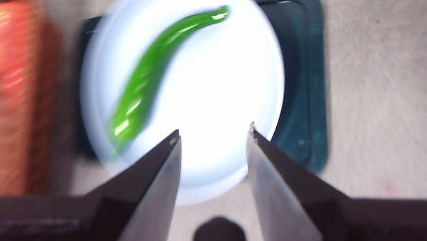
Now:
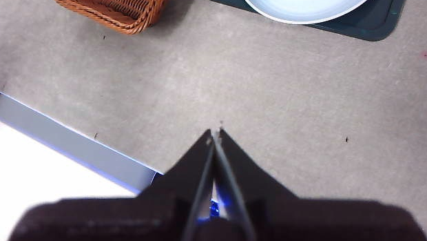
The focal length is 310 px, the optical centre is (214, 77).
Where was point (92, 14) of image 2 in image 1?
out of view
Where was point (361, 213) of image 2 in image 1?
on the gripper
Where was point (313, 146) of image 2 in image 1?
out of view
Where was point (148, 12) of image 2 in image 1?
hidden
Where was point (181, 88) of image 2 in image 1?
out of view
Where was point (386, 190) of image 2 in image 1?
out of view
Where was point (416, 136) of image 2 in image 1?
out of view
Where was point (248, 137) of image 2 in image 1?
out of view
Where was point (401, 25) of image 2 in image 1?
[341, 148]
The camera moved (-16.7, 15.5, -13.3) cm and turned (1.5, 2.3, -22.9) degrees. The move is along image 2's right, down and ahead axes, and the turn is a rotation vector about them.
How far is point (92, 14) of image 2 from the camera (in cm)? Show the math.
In image 1: out of view, so can't triangulate
Depth by eye: about 45.9 cm
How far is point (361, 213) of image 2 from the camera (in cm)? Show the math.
In image 1: it moves with the camera, so can't triangulate
Depth by eye: about 5.5 cm
